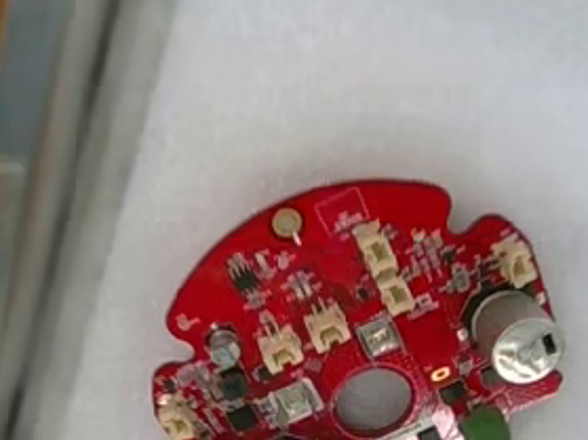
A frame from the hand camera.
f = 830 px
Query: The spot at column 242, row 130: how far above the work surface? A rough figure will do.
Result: about 0 cm
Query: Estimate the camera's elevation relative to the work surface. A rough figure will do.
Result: about 18 cm
